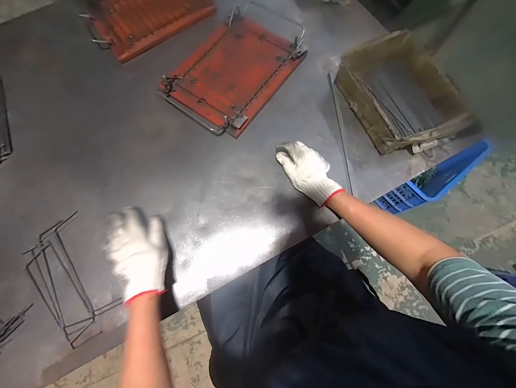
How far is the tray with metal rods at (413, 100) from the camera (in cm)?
51.3
